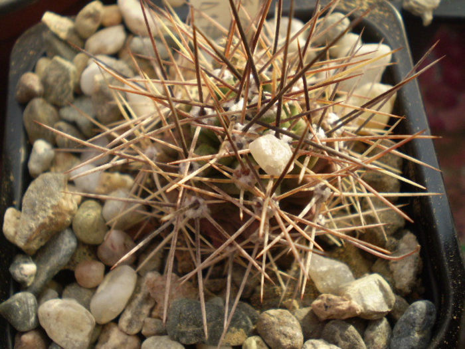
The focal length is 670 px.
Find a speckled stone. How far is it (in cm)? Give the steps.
Position in the image: (52, 258)
Opposite edges: (30, 292), (71, 230)
Size in pixels = sqrt((71 - 30)^2 + (292 - 230)^2) = 74 px
Physical size ≈ 1.3 cm
Depth = focal length * physical size / size in pixels = 670 * 1.3 / 74 = 11.8 cm
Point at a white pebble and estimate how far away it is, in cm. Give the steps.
Position in the image: (113, 294)
Opposite edges: (96, 322), (129, 266)
Size in pixels = sqrt((129 - 96)^2 + (322 - 266)^2) = 65 px
Physical size ≈ 1.1 cm
Depth = focal length * physical size / size in pixels = 670 * 1.1 / 65 = 11.3 cm
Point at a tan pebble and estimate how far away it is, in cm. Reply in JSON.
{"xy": [90, 273], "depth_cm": 11.7}
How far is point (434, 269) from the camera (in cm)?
11.1
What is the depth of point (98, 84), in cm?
12.9
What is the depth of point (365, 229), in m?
0.12
